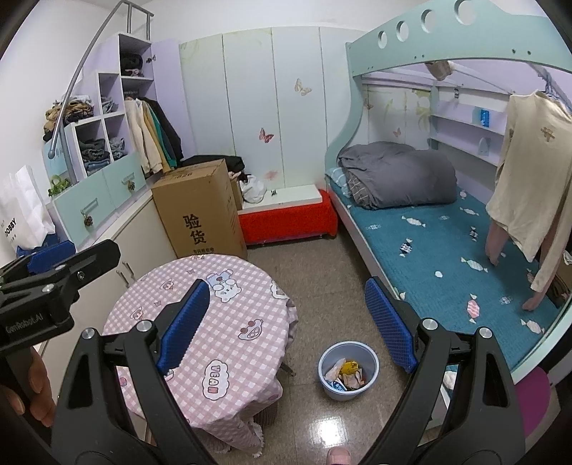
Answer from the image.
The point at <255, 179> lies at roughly 1.79 metres from the camera.
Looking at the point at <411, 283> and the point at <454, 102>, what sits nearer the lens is the point at <411, 283>.
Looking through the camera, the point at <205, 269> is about 0.66 metres away.
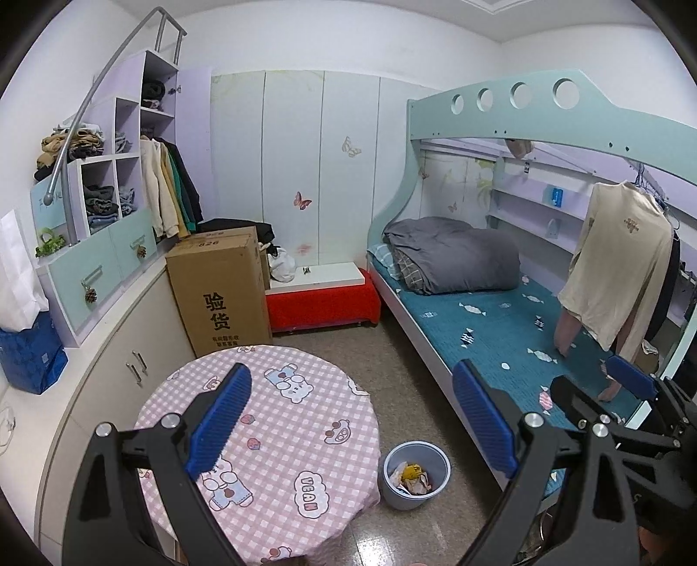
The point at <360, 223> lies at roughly 1.95 metres from the camera.
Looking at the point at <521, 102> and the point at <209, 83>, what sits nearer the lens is the point at <521, 102>.
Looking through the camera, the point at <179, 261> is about 1.06 metres away.
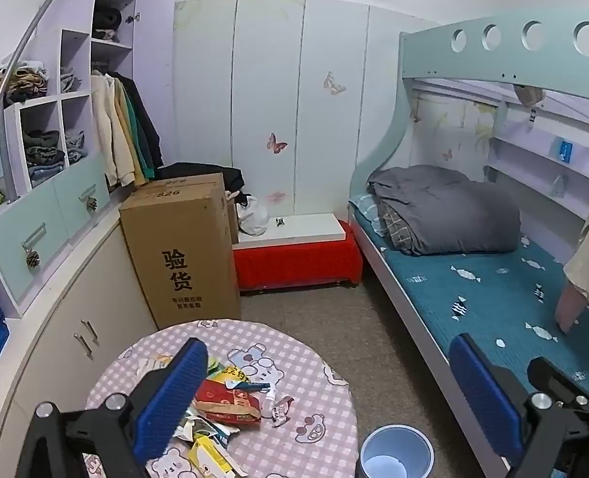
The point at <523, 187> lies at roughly 1.63 metres from the camera.
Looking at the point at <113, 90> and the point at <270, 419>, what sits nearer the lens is the point at <270, 419>.
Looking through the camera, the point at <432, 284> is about 1.22 metres away.
